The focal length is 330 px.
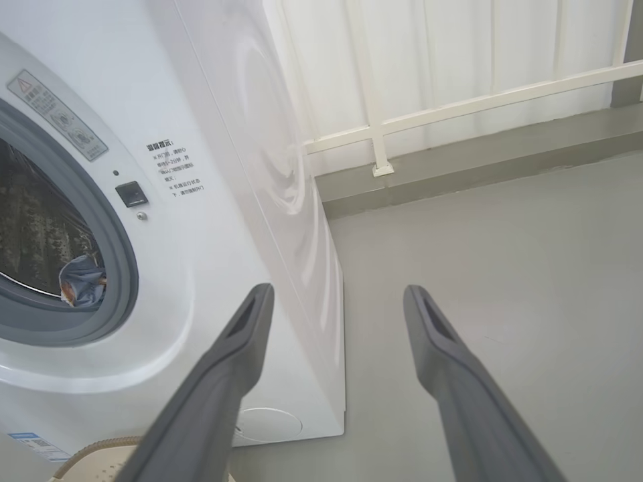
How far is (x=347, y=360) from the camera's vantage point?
2.168 ft

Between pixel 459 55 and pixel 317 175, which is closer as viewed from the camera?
pixel 459 55

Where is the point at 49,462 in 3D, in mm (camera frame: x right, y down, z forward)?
(-572, 462, 638)

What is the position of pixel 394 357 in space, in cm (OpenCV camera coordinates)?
(14.3, 23.2, 63.4)

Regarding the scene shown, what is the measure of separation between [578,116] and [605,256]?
0.768 meters

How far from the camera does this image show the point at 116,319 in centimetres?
40.7

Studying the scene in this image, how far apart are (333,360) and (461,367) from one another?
1.657 ft

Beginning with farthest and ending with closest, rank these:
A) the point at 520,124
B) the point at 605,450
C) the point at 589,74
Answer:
1. the point at 520,124
2. the point at 589,74
3. the point at 605,450

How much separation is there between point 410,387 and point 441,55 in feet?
3.467

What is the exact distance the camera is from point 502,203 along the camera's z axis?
3.247 ft

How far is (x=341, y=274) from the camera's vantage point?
88.5 cm

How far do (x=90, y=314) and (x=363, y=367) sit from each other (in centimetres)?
46.6

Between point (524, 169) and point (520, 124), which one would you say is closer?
point (524, 169)

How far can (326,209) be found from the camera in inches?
47.23

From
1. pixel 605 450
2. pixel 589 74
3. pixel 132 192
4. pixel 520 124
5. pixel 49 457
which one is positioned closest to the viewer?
pixel 132 192

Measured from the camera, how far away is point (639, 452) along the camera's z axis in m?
0.387

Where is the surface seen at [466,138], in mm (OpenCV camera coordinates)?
(568, -404, 1307)

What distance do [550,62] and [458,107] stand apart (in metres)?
0.311

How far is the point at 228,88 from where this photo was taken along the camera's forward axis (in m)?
0.337

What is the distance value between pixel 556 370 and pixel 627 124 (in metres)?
0.993

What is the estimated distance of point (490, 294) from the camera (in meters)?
0.701

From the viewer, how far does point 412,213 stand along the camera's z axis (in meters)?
1.096

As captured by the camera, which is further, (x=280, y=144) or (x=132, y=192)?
(x=280, y=144)
